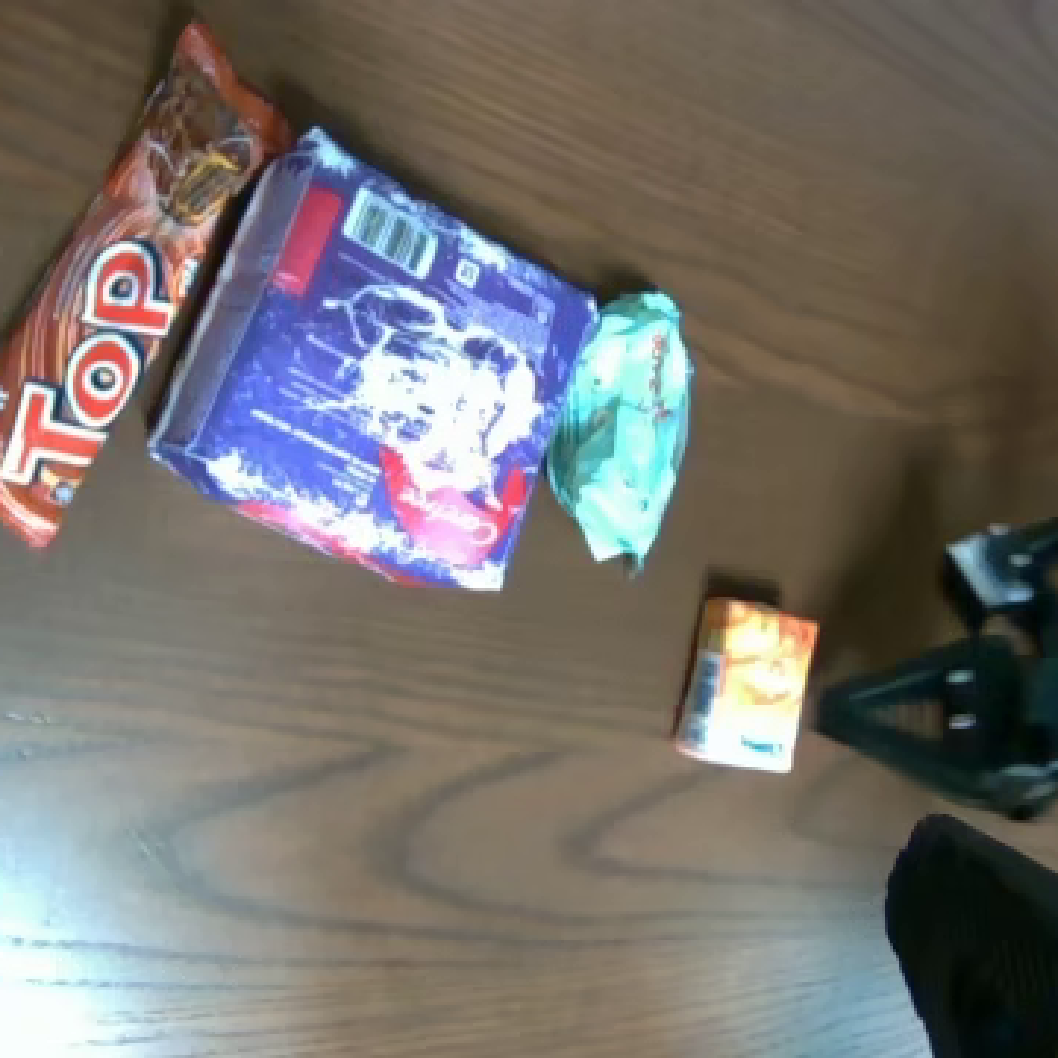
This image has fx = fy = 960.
In the camera image, which way should you move to go from the green packet seen at [618, 442] toward the barcode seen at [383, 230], right or left?
(A) left (B) right
(A)

Using top-left origin pixel coordinates, which of the green packet seen at [618, 442] or the barcode has the minimum vertical coordinate?
(A) the green packet (B) the barcode
(B)

A robot computes the horizontal offset from the purple foil packet seen at [371, 383] to the green packet seen at [618, 442] in image pixels, with x increasing rightward. Is that offset negative or positive?
(A) positive (B) negative
(A)

Looking at a see-through print of this image from behind, is the orange snack pack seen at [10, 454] to the left or right of the barcode?
(A) left (B) right
(B)

Which way would a fan aimed from the purple foil packet seen at [371, 383] at the orange snack pack push the air, left or right as seen by the camera?
(A) left (B) right
(A)

